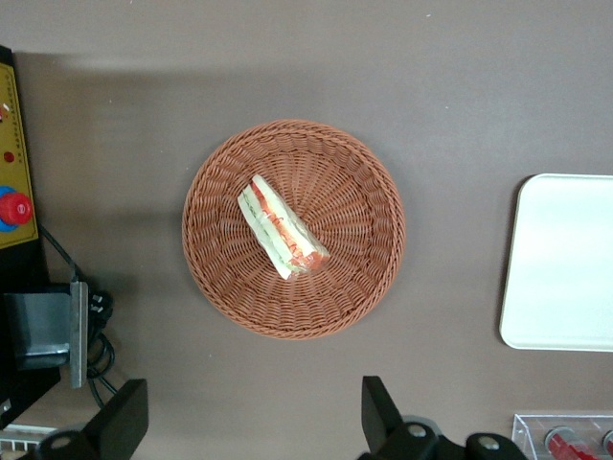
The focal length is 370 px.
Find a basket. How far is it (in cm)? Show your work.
Pixel: (370, 278)
Endpoints: (182, 230), (405, 230)
Size in pixels = 405 − 182 = 223 px
Actual size ≈ 29.3 cm
Depth = focal length × actual size / size in pixels = 370 × 29.3 / 223 = 48.6 cm
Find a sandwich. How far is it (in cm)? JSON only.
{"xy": [281, 226], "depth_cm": 44.2}
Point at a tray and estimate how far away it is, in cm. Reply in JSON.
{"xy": [565, 258], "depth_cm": 54.2}
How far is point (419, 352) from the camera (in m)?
0.578
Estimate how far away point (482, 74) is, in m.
0.500
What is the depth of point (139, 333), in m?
0.577
